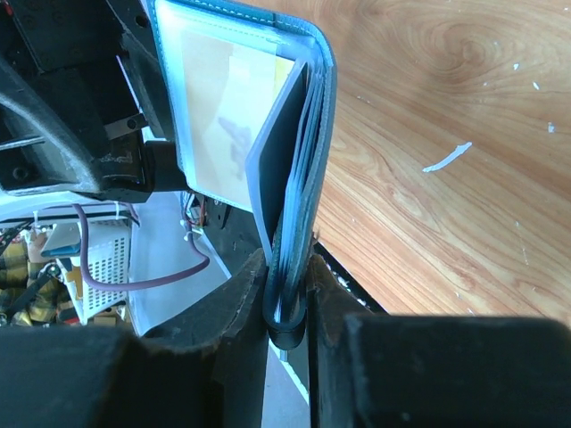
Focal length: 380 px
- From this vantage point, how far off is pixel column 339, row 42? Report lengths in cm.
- 27.7 cm
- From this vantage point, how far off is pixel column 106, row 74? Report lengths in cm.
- 23.5 cm
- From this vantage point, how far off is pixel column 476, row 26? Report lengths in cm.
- 19.1 cm
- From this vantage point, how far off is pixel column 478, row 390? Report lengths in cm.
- 2.9 cm
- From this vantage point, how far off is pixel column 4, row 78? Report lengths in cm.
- 16.7 cm
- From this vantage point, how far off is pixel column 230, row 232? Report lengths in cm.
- 44.2 cm
